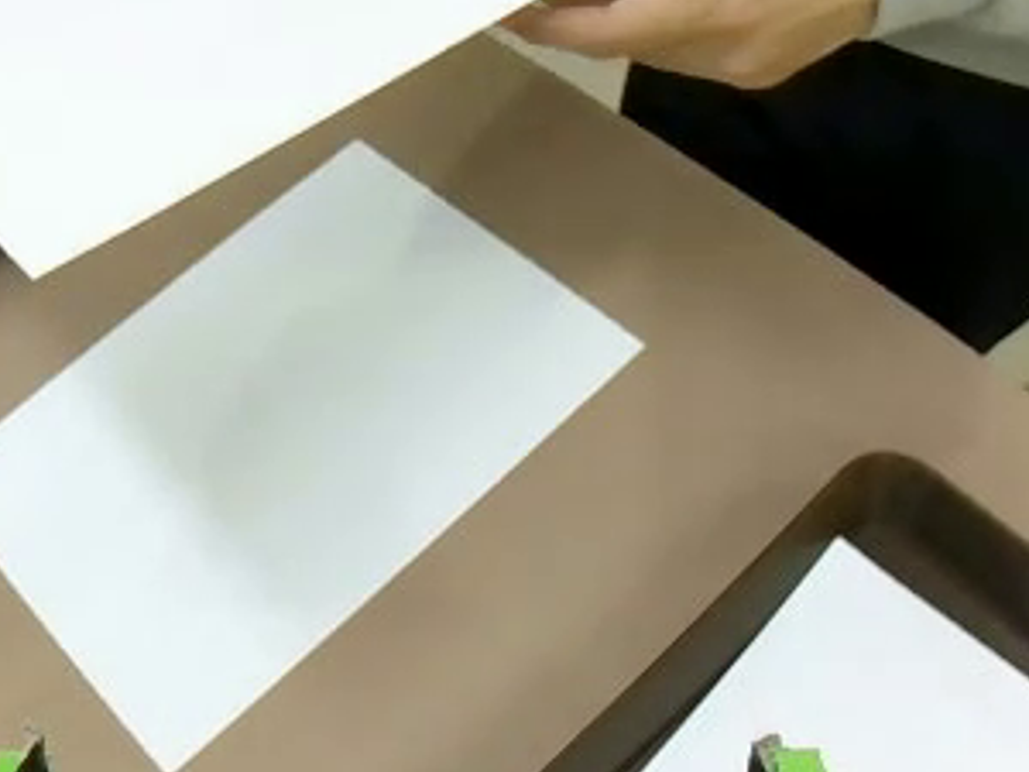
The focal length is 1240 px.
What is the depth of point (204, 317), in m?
0.630
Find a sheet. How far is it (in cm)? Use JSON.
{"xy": [303, 410], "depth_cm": 59.1}
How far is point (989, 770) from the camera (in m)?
0.443
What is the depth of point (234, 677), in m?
0.525
